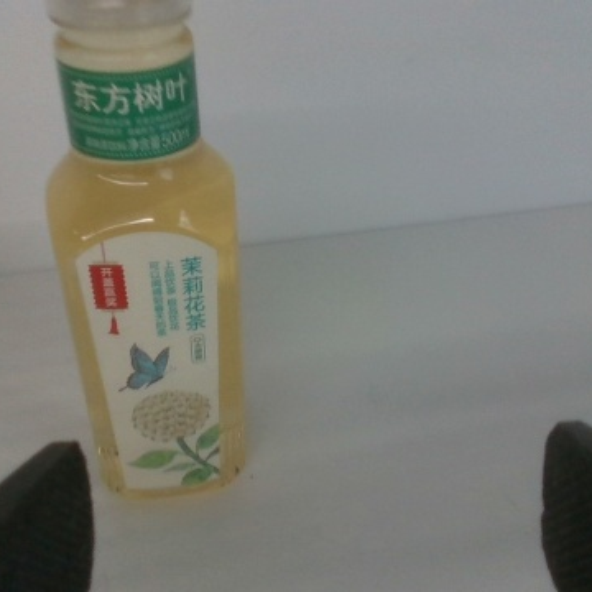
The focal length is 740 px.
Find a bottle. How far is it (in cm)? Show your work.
Position in the image: (142, 188)
Endpoints: (55, 251), (236, 242)
Span in pixels = sqrt((236 - 55)^2 + (251 - 242)^2) = 181 px
Physical span ≈ 5.5 cm
Depth = focal length * physical span / span in pixels = 740 * 5.5 / 181 = 22.5 cm
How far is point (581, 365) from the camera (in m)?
0.37
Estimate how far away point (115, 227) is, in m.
0.22
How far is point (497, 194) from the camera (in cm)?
47.4
